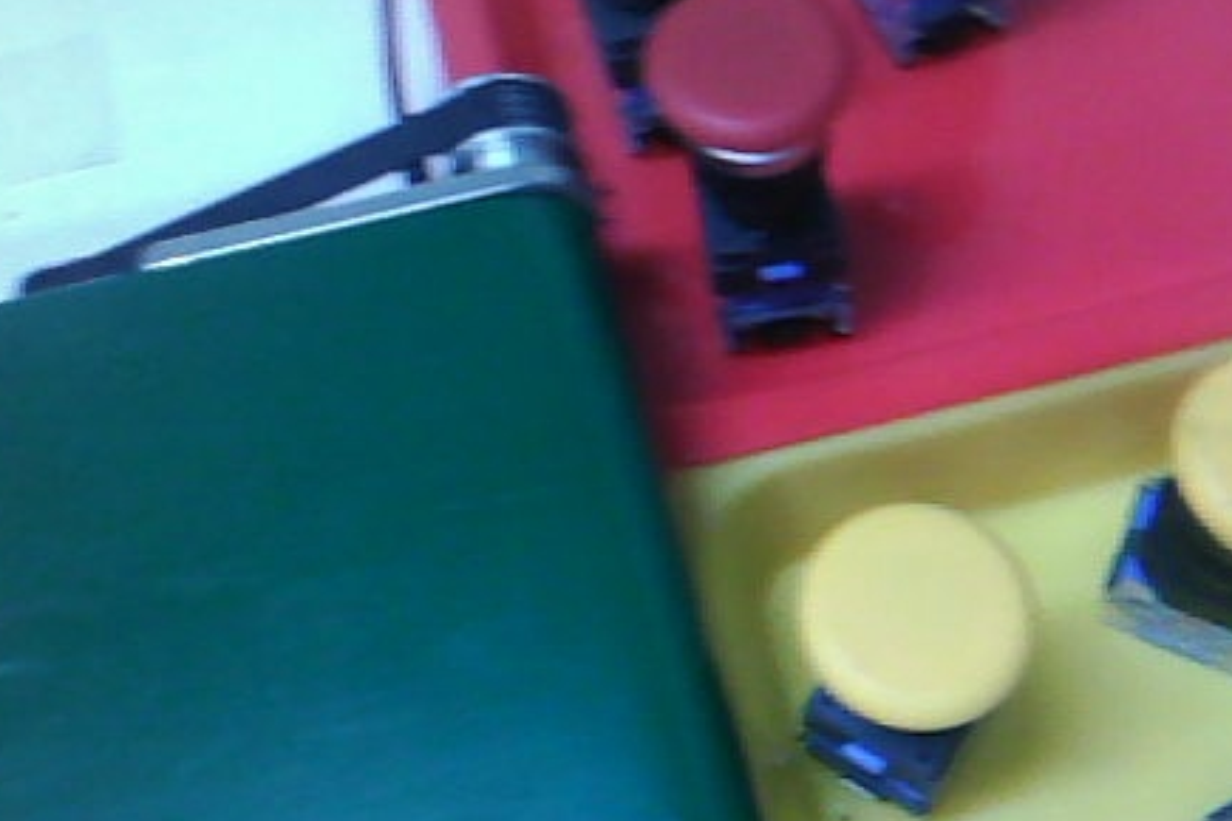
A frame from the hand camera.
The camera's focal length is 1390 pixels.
Input: Tell me whether the red tray seen at x=1219, y=140 needs to go down or up in the image to reach the yellow button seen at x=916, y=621.
A) down B) up
Output: A)
Input: The yellow button is fixed in place; which horizontal direction should the red tray seen at x=1219, y=140 be shifted to reach it?
A) left B) right
Output: A)
Input: The yellow button is the goal; which way does the red tray seen at x=1219, y=140 move relative to the camera: farther or closer?
A) farther B) closer
Output: B)
Input: Is the yellow button narrower than a width of 9 cm?
A) Yes B) No
Output: A)
